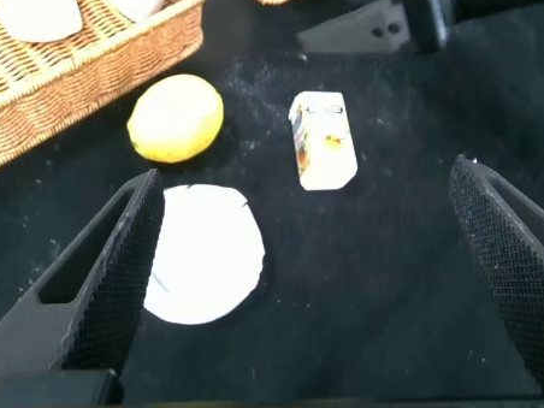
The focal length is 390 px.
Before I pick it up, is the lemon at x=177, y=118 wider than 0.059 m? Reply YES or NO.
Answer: YES
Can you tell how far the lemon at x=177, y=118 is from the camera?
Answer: 11.8 in, roughly.
